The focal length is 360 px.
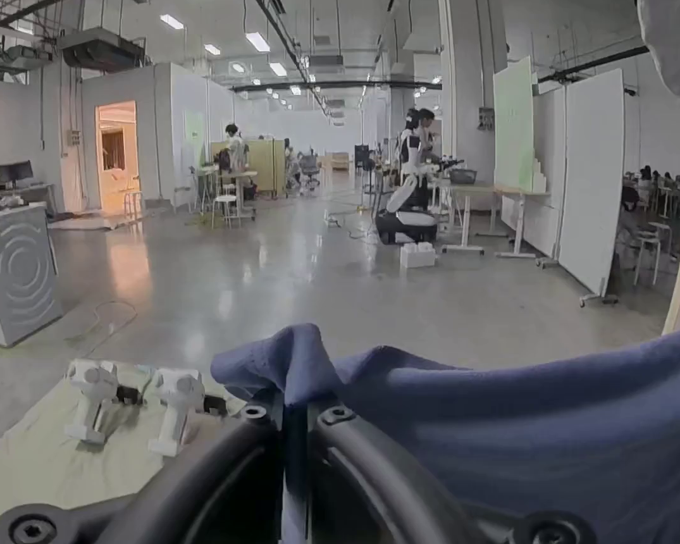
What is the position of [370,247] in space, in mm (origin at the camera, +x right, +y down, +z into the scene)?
(360, -285, 4140)

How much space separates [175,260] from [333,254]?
1712mm

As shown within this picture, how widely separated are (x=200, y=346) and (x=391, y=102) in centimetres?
599.8

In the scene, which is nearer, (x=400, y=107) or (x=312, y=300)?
(x=312, y=300)

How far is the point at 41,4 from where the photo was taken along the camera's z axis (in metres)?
2.881

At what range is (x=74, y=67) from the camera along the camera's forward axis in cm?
509.0

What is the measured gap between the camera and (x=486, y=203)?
5.288 meters

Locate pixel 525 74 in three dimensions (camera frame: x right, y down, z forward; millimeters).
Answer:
(2100, -2071, 3214)

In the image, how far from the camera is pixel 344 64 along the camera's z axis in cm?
658.2

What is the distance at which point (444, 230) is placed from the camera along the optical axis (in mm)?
4538

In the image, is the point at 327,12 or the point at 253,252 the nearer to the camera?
the point at 253,252

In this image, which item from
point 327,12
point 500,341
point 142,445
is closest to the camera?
point 142,445

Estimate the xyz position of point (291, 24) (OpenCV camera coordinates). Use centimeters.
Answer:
(-88.3, -514.2, 626.8)

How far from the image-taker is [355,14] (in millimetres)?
6182

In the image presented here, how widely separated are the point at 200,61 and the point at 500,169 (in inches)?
242.16

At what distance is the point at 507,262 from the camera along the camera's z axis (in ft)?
11.621

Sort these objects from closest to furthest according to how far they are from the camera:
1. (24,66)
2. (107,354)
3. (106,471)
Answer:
(106,471)
(107,354)
(24,66)

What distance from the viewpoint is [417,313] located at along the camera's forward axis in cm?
248.9

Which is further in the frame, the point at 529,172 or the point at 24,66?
the point at 24,66

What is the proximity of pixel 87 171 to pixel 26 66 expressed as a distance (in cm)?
261.2

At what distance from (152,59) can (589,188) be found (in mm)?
7697

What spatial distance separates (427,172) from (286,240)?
186.9cm

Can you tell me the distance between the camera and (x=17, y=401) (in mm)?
1200
